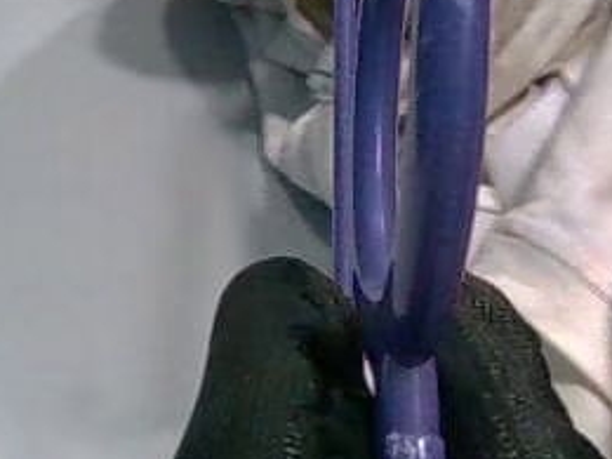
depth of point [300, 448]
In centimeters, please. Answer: 6.2 cm.
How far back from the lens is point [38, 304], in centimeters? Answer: 23.9 cm.
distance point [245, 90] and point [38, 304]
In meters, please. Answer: 0.137 m.
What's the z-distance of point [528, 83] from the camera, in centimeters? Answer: 26.2 cm.
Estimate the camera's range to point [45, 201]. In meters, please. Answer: 0.280 m.
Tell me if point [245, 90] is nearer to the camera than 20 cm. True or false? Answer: False.
